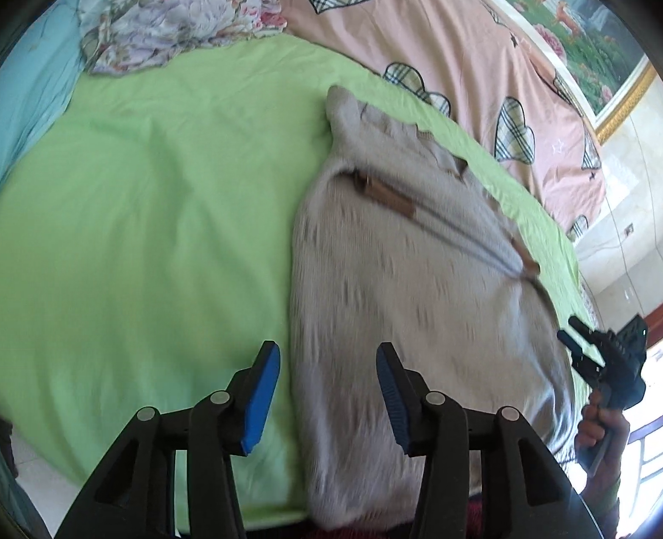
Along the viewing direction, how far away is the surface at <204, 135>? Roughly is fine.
Depth: 18 centimeters.
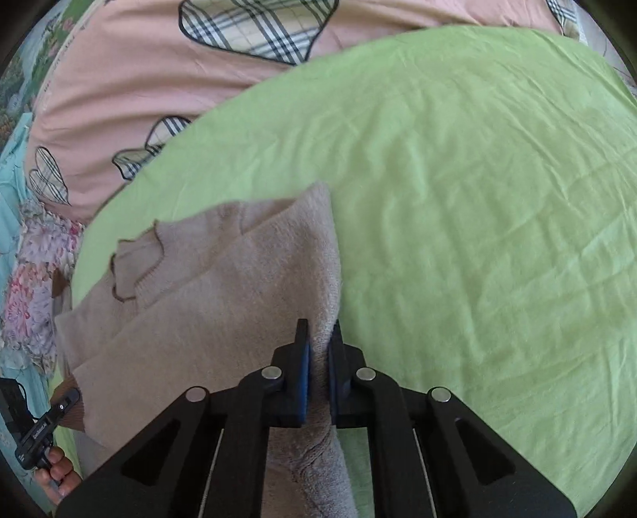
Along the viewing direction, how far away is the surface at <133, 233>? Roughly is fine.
Depth: 28 centimeters.
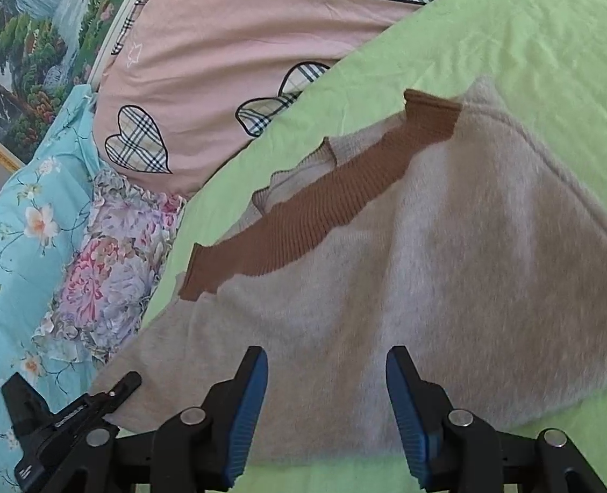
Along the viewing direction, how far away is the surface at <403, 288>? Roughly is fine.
Depth: 17 centimeters.
